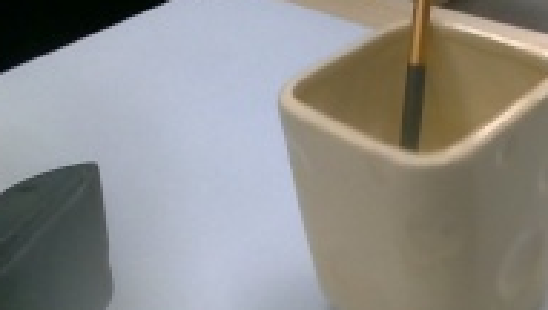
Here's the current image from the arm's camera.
Prompt: For my depth test, please say which of the spot at <61, 4> and the spot at <357, 27> is the farther object.
Response: the spot at <61, 4>

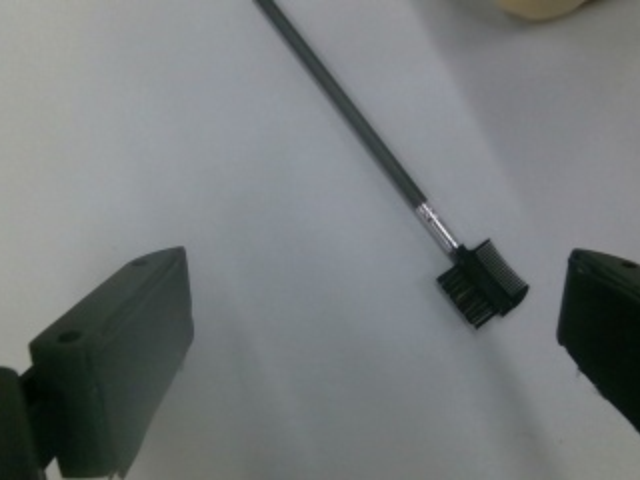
Prompt: For my depth test, please say which of the spot at <425, 245> and the spot at <615, 317> is the farther object.
Response: the spot at <425, 245>

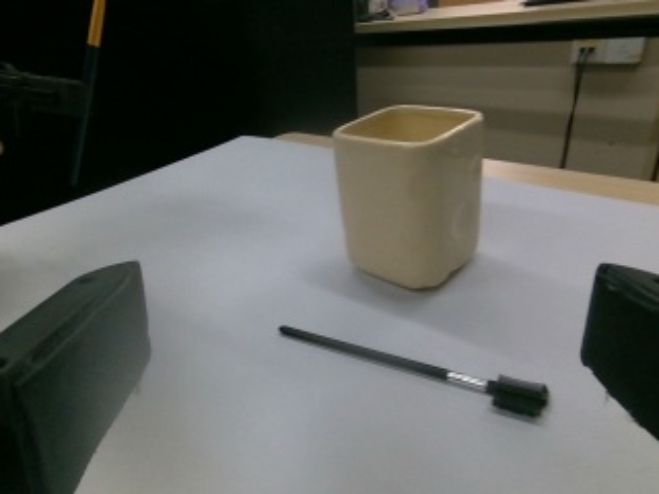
Prompt: For my depth test, please say which of the spot at <606, 118> and the spot at <511, 445> is the farther object.
Response: the spot at <606, 118>

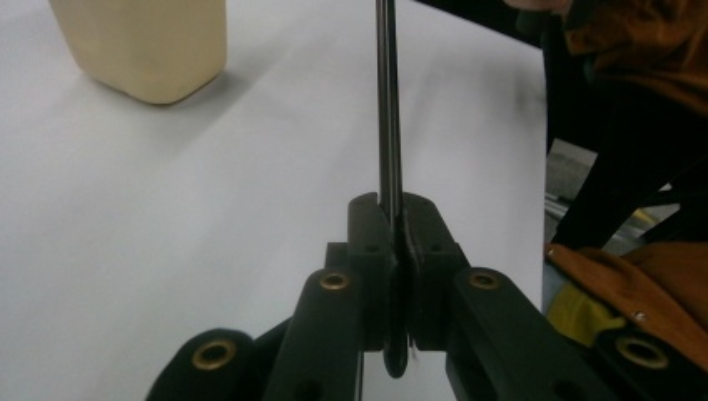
Prompt: For my depth test, please say which of the spot at <456, 65> and the spot at <308, 99> is the farther object.
Response: the spot at <456, 65>

